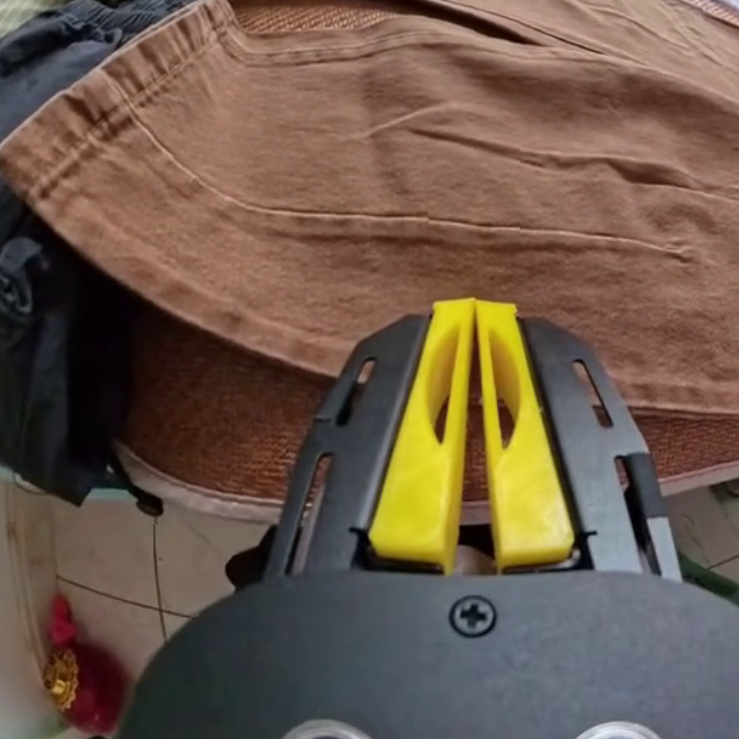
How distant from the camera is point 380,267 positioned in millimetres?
276

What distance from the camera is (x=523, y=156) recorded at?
28.5 cm

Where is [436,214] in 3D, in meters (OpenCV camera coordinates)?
(0.046, -0.114, 0.280)

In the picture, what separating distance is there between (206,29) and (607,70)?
41.3 cm

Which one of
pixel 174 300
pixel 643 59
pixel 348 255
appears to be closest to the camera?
pixel 174 300

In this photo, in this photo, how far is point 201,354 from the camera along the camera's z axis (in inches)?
11.34

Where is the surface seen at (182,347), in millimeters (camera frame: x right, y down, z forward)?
(-139, -12, 290)

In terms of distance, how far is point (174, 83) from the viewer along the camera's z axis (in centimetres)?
26.2

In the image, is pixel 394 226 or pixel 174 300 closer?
pixel 174 300

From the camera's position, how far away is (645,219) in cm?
26.8

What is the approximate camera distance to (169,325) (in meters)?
0.292

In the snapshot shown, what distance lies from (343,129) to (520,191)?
16.0cm

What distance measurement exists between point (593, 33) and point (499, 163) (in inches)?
13.39

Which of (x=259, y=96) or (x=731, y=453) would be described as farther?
(x=259, y=96)

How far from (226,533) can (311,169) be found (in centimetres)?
103.5

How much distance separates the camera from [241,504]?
29.2 cm

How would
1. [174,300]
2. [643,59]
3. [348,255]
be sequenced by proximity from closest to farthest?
1. [174,300]
2. [348,255]
3. [643,59]

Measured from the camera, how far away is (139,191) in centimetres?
23.6

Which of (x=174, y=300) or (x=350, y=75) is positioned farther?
(x=350, y=75)

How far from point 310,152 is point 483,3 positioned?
35.0 cm

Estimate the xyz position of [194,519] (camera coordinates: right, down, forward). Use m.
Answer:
(-0.500, 0.417, 1.073)

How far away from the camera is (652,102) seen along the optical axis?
29.1 cm

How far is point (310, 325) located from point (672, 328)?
0.272 m
